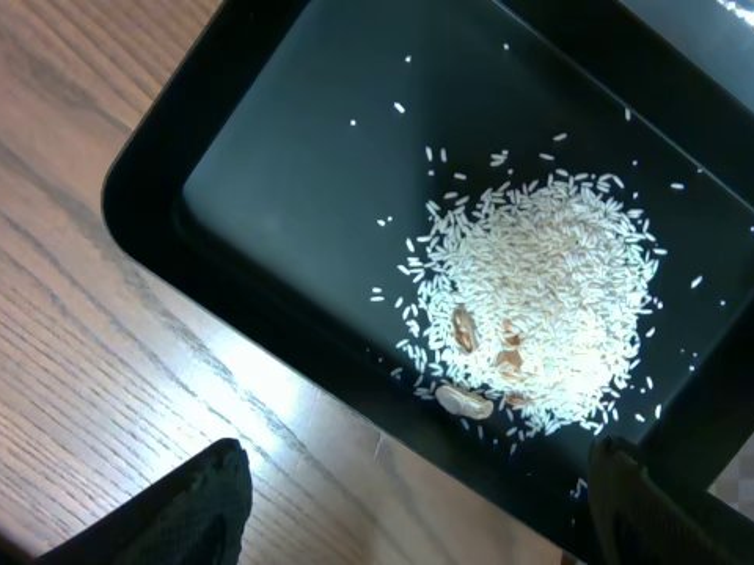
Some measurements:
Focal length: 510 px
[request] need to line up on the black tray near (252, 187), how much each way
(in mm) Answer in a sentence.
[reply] Move 73 mm to the left and 11 mm up to align with the black tray.
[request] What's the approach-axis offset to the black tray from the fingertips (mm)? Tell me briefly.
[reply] Looks like 153 mm.
